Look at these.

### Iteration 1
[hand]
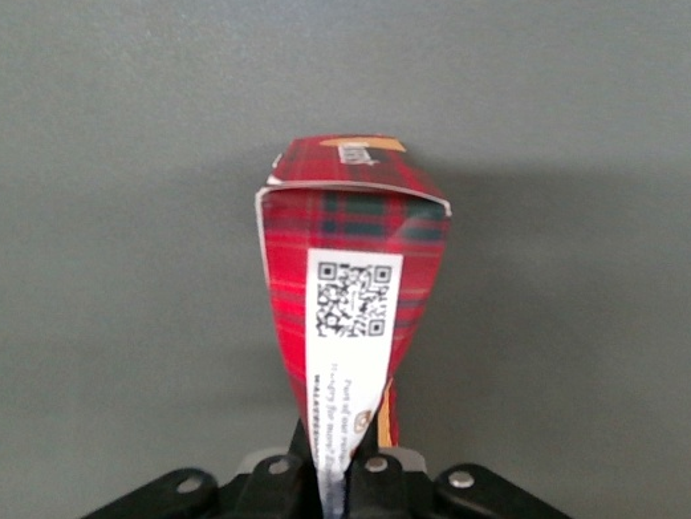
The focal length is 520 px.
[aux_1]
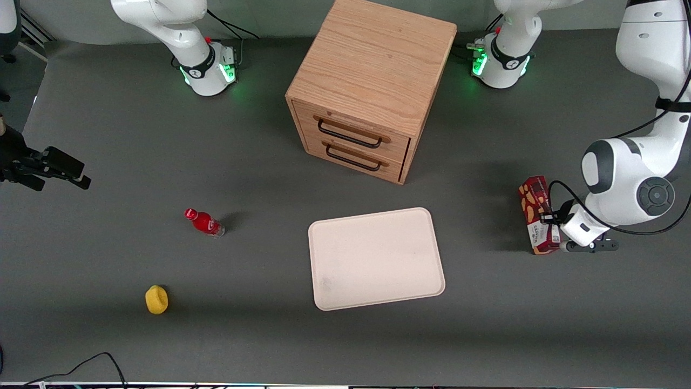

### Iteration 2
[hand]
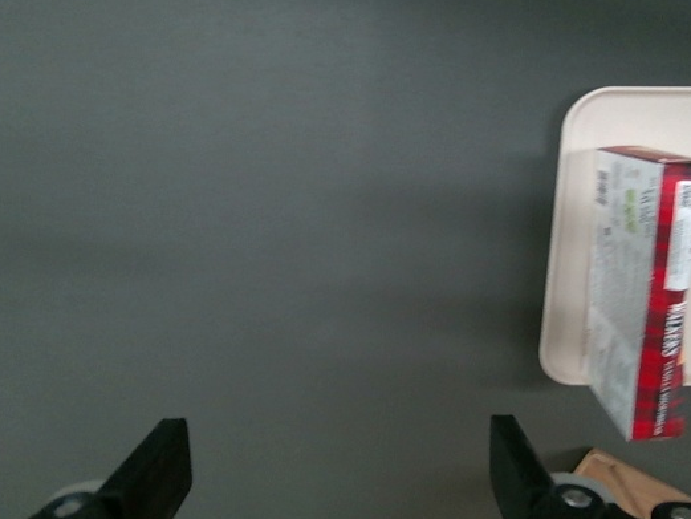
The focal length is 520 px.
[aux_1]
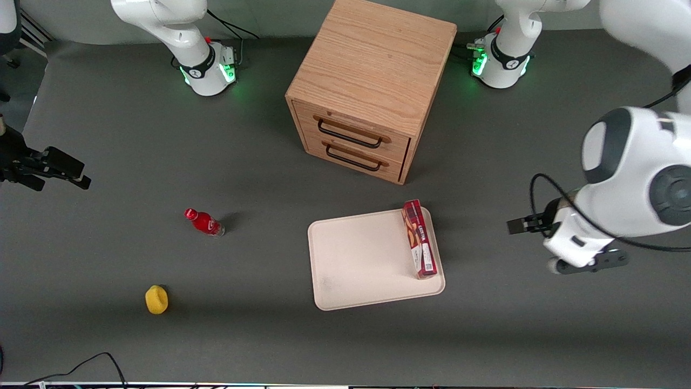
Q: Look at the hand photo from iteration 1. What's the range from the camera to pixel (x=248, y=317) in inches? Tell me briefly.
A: Looks like 9.2 inches.
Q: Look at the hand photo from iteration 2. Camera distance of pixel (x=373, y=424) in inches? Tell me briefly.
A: Roughly 20.0 inches from the viewpoint.
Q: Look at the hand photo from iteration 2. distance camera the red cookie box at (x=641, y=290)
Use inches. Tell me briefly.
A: Close to 13.4 inches.
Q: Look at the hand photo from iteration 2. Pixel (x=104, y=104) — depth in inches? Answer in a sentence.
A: Its depth is about 17.1 inches.
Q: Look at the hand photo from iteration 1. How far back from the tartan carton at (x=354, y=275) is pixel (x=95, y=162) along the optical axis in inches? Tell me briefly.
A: Around 4.1 inches deeper.
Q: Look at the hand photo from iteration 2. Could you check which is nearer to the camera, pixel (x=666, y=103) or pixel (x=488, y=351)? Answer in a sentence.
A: The closer one is pixel (x=666, y=103).
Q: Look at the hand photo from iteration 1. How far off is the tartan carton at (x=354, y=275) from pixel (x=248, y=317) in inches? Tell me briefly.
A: Best guess: 5.2 inches.
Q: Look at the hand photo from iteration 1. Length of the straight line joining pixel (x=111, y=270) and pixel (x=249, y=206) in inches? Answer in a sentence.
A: That's roughly 2.7 inches.
